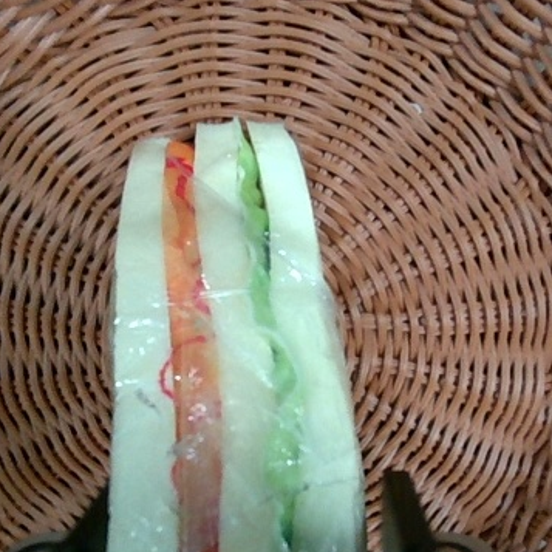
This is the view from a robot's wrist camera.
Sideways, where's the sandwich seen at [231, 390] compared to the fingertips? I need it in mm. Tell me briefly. Something like 5 mm to the left.
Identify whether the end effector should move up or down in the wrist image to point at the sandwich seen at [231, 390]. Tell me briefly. Up, as the camera sees it.
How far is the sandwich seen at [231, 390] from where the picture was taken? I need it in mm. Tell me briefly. 131 mm.
